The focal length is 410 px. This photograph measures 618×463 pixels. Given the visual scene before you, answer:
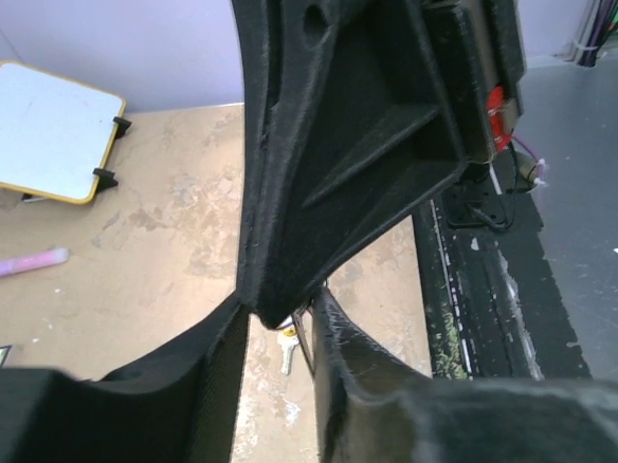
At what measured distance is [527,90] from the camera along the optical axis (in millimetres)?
678

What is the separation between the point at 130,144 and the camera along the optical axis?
2.429 ft

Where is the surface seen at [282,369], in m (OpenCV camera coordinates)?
(-0.029, 0.147, 0.439)

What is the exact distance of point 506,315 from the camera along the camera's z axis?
1.446ft

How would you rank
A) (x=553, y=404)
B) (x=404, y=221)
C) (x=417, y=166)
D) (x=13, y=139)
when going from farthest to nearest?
(x=13, y=139) > (x=404, y=221) > (x=417, y=166) > (x=553, y=404)

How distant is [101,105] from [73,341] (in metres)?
0.465

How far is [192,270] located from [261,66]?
18.10 inches

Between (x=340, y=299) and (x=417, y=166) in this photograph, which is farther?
(x=340, y=299)

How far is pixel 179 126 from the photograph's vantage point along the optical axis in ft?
2.481

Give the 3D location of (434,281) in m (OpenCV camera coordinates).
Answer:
(0.148, 0.059, 0.487)

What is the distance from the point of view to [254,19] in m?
0.111

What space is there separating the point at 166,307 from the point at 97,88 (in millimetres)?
518

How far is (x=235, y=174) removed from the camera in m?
0.649

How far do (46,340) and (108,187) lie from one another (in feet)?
0.872

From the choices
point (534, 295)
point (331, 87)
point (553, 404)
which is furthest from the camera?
point (534, 295)

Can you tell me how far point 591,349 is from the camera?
1.327 feet

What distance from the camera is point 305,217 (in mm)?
116

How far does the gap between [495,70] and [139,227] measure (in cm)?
57.4

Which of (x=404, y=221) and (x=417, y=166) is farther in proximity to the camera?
(x=404, y=221)

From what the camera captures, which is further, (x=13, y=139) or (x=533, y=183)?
(x=13, y=139)

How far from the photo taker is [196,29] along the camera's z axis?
728mm

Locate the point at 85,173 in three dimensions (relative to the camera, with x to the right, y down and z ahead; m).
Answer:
(-0.354, -0.091, 0.642)
